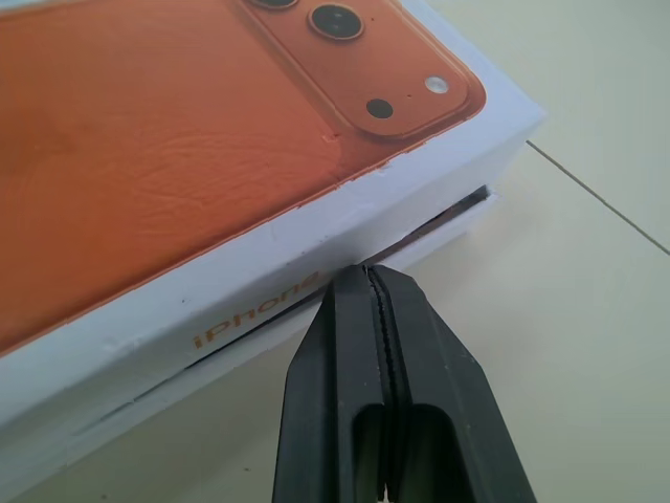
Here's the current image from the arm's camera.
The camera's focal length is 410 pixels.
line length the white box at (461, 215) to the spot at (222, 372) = 0.076m
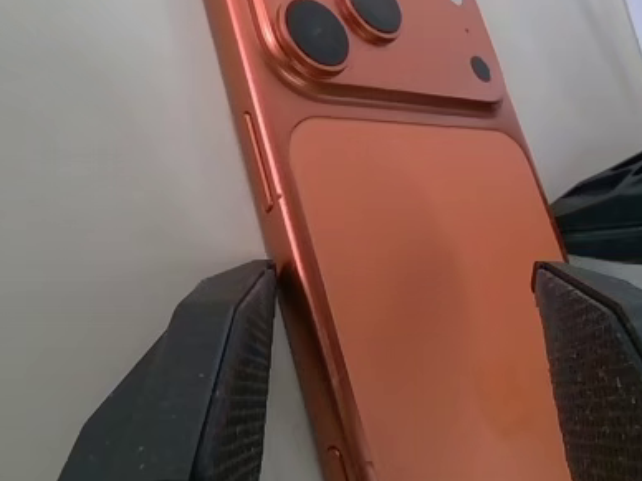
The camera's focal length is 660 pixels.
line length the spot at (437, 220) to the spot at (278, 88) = 0.042m
